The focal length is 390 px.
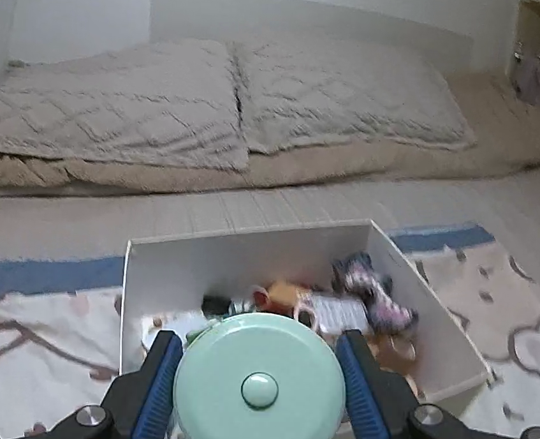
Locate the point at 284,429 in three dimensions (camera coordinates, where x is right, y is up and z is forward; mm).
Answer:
(4, -55, 93)

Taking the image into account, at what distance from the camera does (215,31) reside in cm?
105.1

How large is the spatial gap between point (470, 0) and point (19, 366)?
1650mm

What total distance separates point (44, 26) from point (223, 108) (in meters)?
0.63

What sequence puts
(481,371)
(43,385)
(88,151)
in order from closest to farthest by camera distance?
(481,371)
(43,385)
(88,151)

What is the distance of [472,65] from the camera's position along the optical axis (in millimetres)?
1310

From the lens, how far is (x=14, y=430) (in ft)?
0.96

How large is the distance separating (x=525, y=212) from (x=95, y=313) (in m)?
0.96

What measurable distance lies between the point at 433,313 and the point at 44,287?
49.0 centimetres

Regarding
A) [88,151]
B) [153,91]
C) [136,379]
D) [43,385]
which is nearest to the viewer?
[136,379]

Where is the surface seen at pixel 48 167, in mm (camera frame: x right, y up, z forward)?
(-450, 112, 707)

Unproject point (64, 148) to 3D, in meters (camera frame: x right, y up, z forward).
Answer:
(-0.422, 0.151, 0.721)

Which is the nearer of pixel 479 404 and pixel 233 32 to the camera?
pixel 479 404

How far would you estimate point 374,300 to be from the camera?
0.44 metres

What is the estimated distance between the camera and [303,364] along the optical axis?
0.336ft

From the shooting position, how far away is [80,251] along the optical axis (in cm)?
58.8

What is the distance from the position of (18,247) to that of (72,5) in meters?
0.75

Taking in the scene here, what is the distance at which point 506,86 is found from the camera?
4.134 feet

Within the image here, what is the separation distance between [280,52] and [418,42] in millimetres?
587

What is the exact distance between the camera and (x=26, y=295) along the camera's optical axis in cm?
44.6

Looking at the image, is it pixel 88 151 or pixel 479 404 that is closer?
pixel 479 404

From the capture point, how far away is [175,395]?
0.318 ft

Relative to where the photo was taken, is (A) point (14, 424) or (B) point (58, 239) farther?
(B) point (58, 239)
